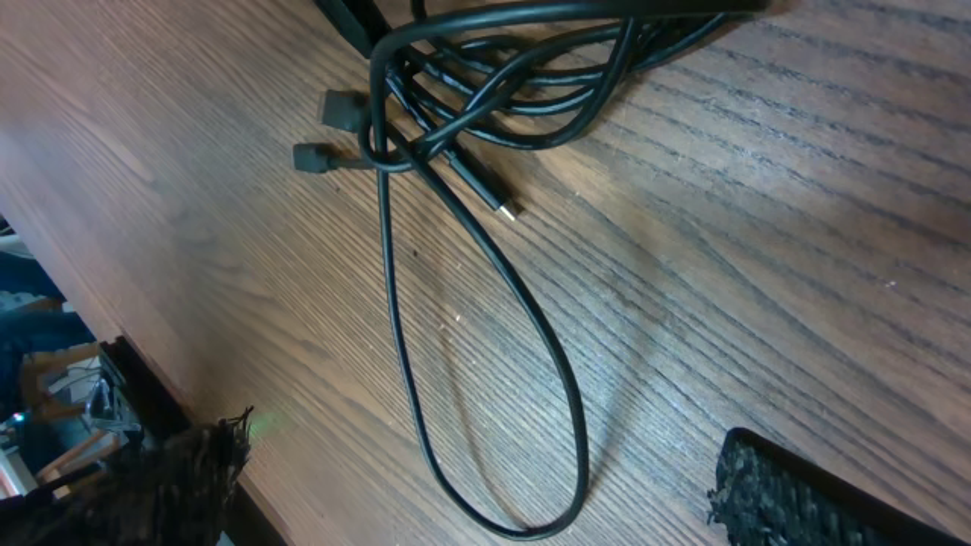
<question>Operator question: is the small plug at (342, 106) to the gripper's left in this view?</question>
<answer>Yes.</answer>
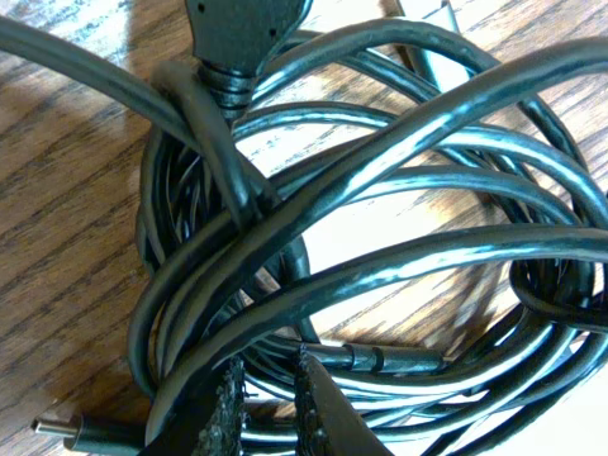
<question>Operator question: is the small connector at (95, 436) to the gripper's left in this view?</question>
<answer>Yes.</answer>
